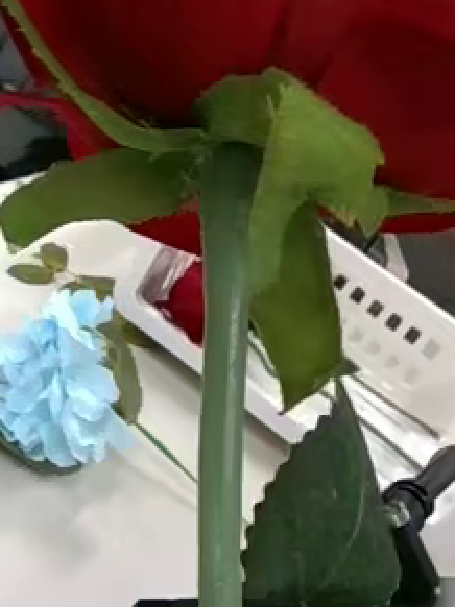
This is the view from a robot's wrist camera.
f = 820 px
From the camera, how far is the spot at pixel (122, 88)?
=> 10.7 centimetres.
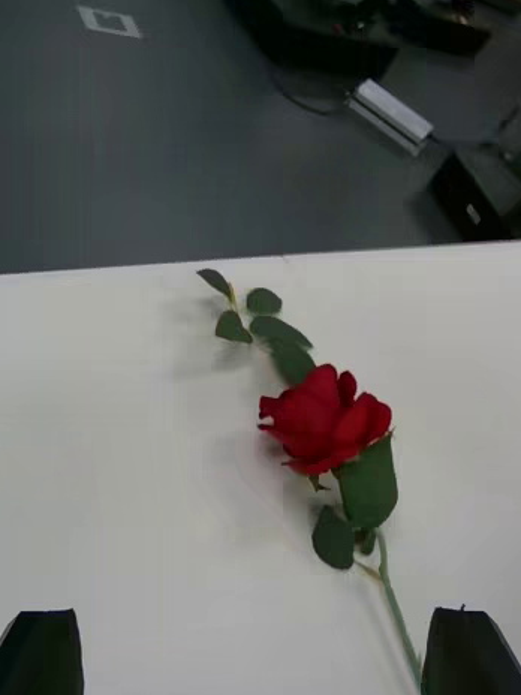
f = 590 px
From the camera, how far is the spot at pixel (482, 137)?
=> 304.2 centimetres.
